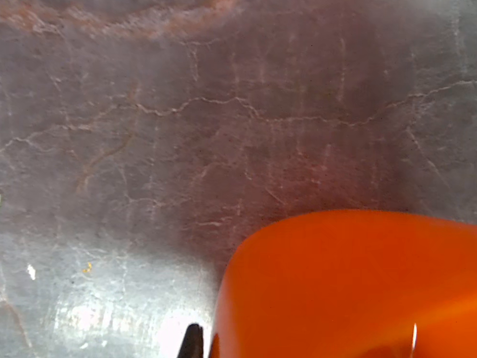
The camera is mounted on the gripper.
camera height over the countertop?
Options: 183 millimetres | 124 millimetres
124 millimetres
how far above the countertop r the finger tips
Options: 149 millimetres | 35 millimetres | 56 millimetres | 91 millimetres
35 millimetres
